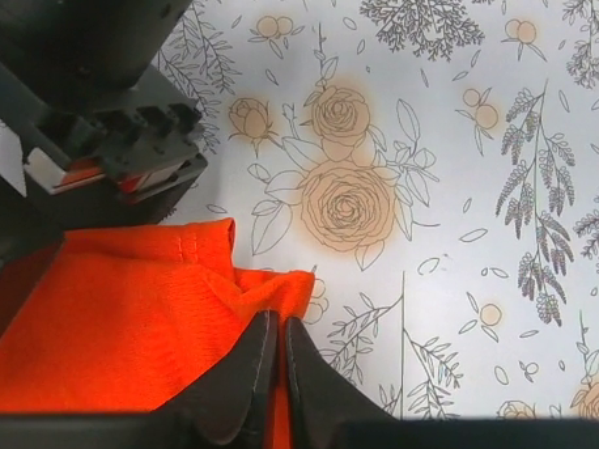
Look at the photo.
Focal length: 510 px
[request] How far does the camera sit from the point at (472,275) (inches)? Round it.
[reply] 9 in
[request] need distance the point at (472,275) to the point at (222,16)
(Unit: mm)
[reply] 159 mm
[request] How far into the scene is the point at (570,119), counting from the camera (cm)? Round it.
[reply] 24 cm
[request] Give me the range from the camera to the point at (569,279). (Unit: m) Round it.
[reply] 0.23 m
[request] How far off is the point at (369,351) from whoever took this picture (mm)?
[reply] 210 mm
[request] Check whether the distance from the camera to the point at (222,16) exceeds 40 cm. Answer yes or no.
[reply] no
